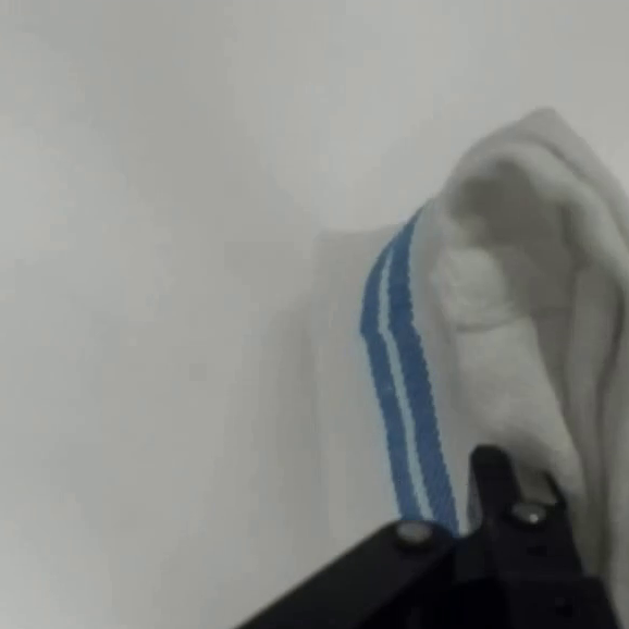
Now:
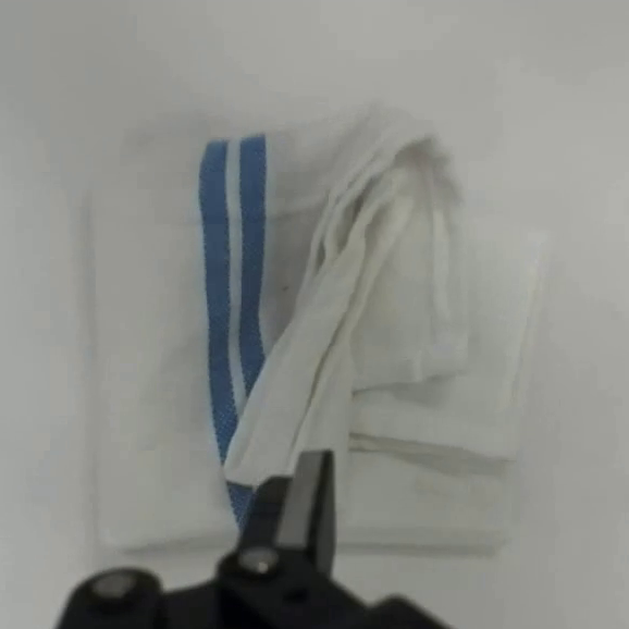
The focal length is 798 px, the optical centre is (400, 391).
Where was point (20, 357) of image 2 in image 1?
[273, 472]
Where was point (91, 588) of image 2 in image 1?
on the gripper
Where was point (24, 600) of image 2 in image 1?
out of view
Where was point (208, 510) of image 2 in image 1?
hidden
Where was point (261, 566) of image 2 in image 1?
on the gripper
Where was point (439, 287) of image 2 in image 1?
out of view
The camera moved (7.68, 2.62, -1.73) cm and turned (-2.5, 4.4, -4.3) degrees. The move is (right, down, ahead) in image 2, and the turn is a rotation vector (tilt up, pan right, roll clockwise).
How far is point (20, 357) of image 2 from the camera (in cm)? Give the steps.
Same point in image 1: (273, 472)
Lens distortion: small
Corrected for the turn = (273, 472) rotated by (2.5, -4.4, 4.3) degrees = (205, 426)
Disparity in x = 205 - 20 = 185 px
Pixels from centre = 205 - 400 = -195 px
Depth = (focal length * move right - pixels from centre * move ahead) / disparity = (798 * 7.68 - (-195) * (-1.73)) / 185 = (6128.64 - 337.35) / 185 = 5791.29 / 185 = 31.3 cm
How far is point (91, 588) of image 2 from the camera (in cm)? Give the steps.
Same point in image 1: it moves with the camera, so can't triangulate
Estimated depth ≈ 10.6 cm
